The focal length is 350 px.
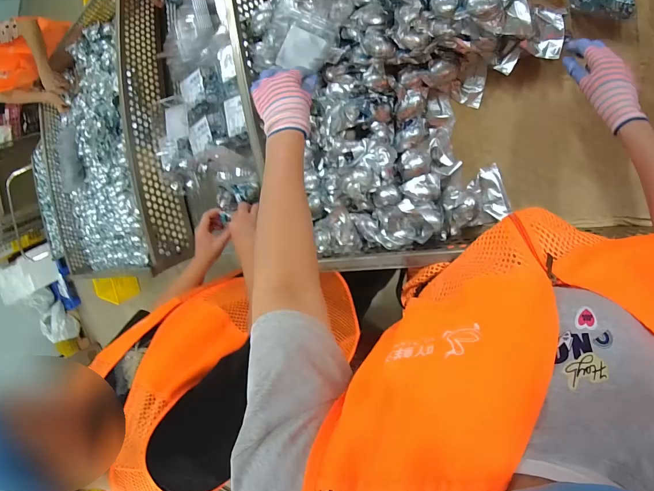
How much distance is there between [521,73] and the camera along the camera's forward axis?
0.451 metres

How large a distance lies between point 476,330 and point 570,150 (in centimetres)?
40.1

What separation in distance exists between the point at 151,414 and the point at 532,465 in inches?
18.77

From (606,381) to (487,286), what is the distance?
0.142 m

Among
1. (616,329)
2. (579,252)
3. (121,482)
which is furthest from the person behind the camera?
(121,482)

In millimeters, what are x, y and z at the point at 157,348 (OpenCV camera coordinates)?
(-293, 167, 535)

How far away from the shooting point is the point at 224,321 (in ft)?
1.858

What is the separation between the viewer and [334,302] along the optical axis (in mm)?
790

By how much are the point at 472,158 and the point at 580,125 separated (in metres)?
0.196

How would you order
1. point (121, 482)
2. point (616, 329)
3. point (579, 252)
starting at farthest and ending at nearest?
point (121, 482), point (579, 252), point (616, 329)

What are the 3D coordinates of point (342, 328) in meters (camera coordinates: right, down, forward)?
(0.034, 0.185, 0.772)

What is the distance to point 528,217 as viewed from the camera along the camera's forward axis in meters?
0.330

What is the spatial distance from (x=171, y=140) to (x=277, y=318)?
62.3 centimetres

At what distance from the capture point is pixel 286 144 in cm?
43.4

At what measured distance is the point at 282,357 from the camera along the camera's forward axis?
11.16 inches

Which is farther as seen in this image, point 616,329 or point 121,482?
point 121,482

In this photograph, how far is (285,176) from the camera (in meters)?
0.420

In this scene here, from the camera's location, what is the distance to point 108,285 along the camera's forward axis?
237.7 centimetres

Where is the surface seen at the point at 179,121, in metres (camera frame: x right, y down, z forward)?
(-0.337, -0.284, 0.718)

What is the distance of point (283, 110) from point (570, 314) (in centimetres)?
41.0

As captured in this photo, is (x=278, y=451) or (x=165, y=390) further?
(x=165, y=390)

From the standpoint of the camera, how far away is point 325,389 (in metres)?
0.270
